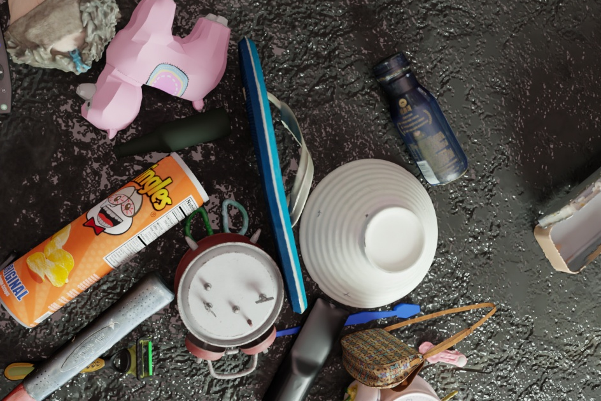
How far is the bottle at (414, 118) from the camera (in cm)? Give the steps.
Endpoints: (386, 58), (452, 181)
True span ≈ 16.2 cm
Span in the image = √((452 − 386)² + (181 − 58)²) = 140 px
Focal length ≈ 580 px
Distance = focal length × true span ÷ span in the image = 580 × 16.2 ÷ 140 = 67.1 cm
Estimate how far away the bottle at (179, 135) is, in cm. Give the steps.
Endpoints: (114, 153), (229, 119)
True span ≈ 12.7 cm
Span in the image = √((229 − 114)² + (153 − 119)²) = 120 px
Distance = focal length × true span ÷ span in the image = 580 × 12.7 ÷ 120 = 61.4 cm
